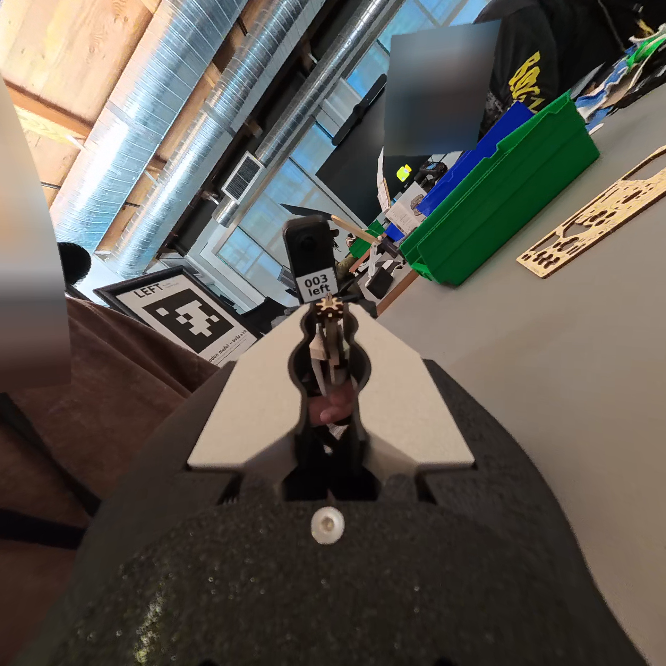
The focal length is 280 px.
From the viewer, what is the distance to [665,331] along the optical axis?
0.172 meters

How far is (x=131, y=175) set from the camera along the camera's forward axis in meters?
2.682

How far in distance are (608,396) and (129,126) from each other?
132.08 inches

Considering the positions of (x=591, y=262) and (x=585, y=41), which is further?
(x=585, y=41)

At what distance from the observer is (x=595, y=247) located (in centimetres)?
27.7

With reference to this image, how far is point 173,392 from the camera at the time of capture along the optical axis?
0.322 m

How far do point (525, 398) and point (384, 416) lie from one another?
0.657ft

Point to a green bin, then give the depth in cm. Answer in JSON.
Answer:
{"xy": [504, 212], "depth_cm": 43.9}

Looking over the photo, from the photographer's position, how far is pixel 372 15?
3.653 metres

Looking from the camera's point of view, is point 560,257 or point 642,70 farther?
point 642,70

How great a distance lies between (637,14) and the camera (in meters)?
0.804

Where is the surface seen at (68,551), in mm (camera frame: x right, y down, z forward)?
(-172, 142, 182)

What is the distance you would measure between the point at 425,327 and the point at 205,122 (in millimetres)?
3681

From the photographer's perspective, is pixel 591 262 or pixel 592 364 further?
pixel 591 262

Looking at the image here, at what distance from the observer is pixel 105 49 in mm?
2333

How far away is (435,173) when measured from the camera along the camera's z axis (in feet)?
3.369

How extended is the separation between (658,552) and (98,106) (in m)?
4.033

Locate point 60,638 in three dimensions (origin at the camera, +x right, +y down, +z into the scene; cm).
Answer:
(-4.0, 4.5, 4.1)
